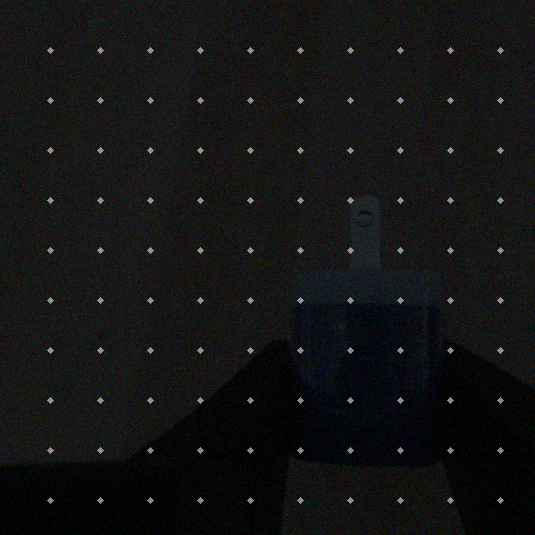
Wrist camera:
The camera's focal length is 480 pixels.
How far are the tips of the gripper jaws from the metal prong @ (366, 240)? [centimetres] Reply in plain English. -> Straight-line range from the fingertips to the metal prong @ (366, 240): 2.9 cm.
